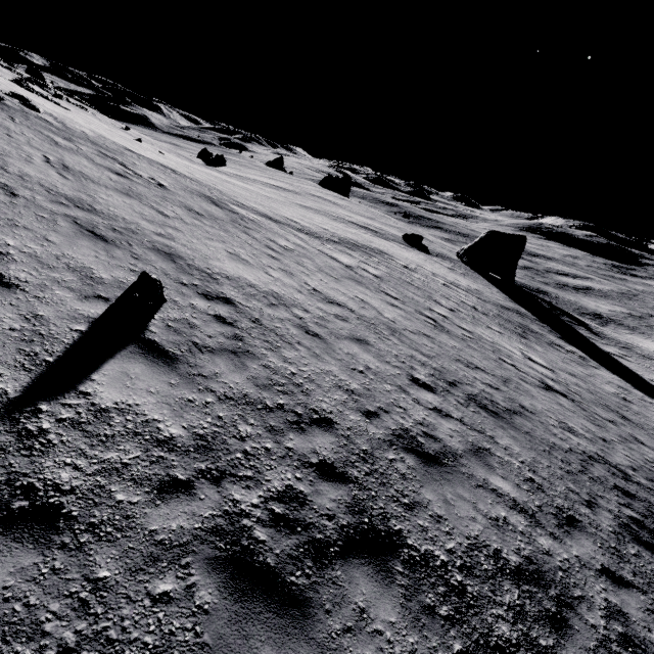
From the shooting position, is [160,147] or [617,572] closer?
[617,572]

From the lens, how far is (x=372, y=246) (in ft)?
87.4

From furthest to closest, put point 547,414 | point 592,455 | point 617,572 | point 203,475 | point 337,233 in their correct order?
point 337,233, point 547,414, point 592,455, point 617,572, point 203,475

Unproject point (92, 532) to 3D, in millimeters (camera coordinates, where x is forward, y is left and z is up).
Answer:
(3348, 2401, -2108)

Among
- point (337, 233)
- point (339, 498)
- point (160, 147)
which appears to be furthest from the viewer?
point (160, 147)

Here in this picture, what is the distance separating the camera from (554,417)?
1142 centimetres

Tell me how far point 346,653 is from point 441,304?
55.6 ft

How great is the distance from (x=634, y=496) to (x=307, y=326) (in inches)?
407

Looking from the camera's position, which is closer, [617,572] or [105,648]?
[105,648]

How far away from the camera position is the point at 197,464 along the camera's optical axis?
4.46 m

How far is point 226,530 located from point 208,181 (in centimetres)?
2293

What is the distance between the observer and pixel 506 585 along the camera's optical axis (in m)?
5.04

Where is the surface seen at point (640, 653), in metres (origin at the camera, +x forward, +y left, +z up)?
(5.04, -4.83, -5.04)

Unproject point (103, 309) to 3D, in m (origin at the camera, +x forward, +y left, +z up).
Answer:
(6.07, 4.14, 0.33)

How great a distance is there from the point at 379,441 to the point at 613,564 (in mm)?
5216

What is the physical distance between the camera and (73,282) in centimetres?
625

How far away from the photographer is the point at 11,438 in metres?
3.66

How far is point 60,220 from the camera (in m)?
7.77

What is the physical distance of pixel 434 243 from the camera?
179ft

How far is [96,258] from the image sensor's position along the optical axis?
285 inches

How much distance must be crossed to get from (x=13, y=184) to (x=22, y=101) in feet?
36.8

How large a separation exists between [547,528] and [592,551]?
1025mm

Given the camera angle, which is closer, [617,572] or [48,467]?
[48,467]
